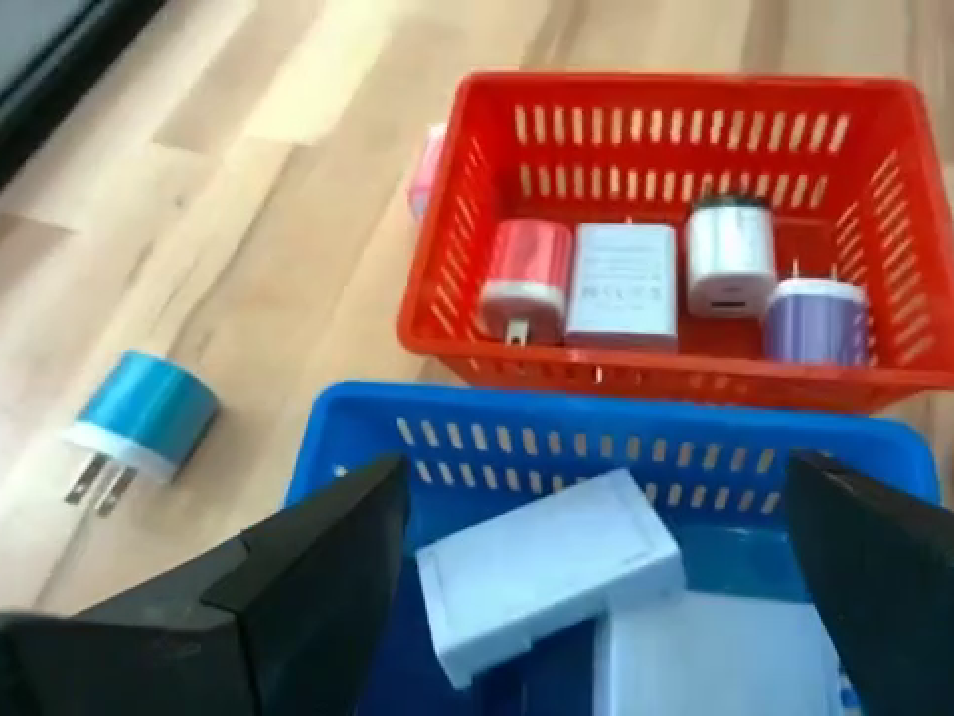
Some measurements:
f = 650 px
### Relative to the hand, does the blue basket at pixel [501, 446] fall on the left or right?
left

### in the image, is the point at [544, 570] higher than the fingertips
no

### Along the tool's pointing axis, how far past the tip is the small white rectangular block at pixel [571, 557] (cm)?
3.4 centimetres

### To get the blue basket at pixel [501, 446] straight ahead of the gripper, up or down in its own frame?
down

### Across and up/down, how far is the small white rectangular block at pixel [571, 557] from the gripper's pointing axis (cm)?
left by 0.3 centimetres, down by 4.2 centimetres

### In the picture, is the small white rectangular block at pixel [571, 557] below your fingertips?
yes

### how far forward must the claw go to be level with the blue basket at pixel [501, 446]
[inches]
2.5 inches

